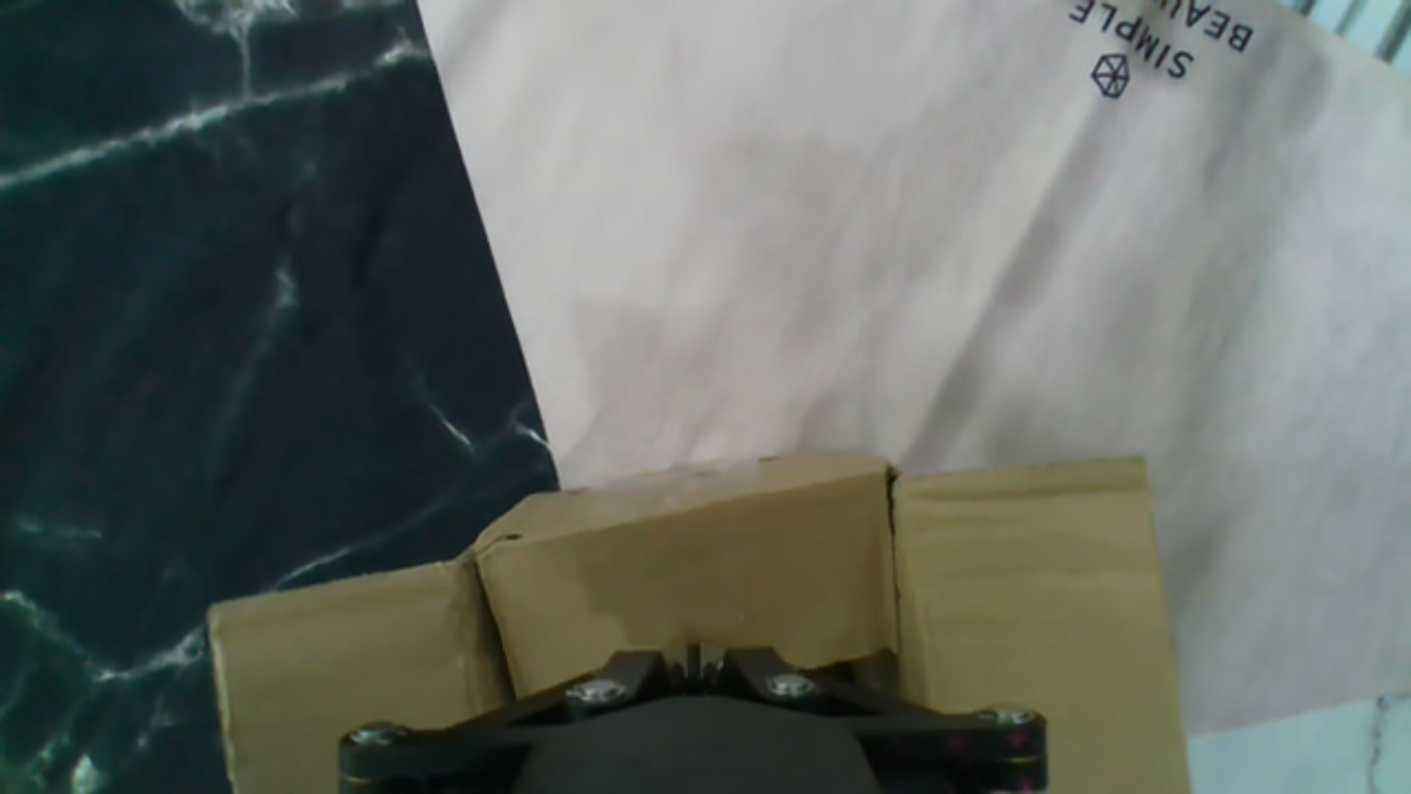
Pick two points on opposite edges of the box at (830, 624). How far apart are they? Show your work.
Physical span ≈ 21.0 cm
Edge pixels: (210, 624), (1165, 624)
Apparent span = 1165 - 210 = 955 px
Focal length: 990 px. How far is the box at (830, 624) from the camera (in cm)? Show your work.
Distance from the camera = focal length × physical span / apparent span = 990 × 21.0 / 955 = 21.8 cm
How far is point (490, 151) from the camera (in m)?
0.383
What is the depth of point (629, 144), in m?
0.387
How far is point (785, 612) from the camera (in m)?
0.252
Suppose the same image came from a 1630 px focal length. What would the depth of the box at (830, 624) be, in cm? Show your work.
Distance from the camera = focal length × physical span / apparent span = 1630 × 21.0 / 955 = 35.8 cm
